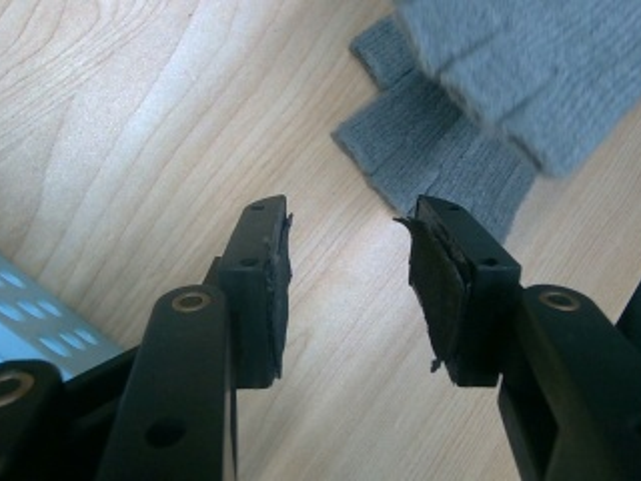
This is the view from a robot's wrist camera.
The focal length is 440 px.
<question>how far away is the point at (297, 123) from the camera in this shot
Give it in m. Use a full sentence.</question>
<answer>The point at (297, 123) is at a depth of 0.192 metres.</answer>
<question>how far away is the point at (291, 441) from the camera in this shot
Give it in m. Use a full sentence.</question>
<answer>The point at (291, 441) lies at roughly 0.178 metres from the camera.</answer>
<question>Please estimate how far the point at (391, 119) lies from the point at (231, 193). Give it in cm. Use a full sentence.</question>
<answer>The direct distance between the point at (391, 119) and the point at (231, 193) works out to 7.9 centimetres.</answer>
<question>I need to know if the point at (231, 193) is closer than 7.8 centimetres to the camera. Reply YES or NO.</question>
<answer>NO</answer>
